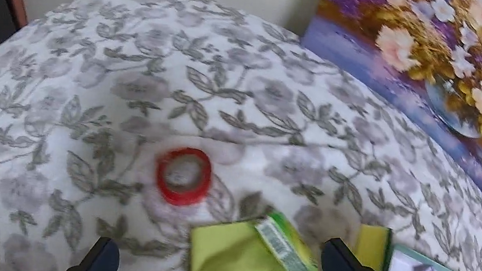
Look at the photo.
[request] To grasp the red tape roll, what opening width is needed, in cm? Tell me briefly.
[reply] I'd put it at 5.2 centimeters.
[request] What depth would a depth sensor at the camera report for the floral bedcover, in cm? Tell me briefly.
[reply] Close to 23.1 centimeters.
[request] How far away does the red tape roll sit from the point where this was shot, in cm? Tell me briefly.
[reply] Maybe 24.5 centimeters.
[request] Between the floral bedcover near (34, 160) and the red tape roll near (170, 166), what's the distance, in cm? Tell me briefly.
[reply] About 16.4 centimeters apart.
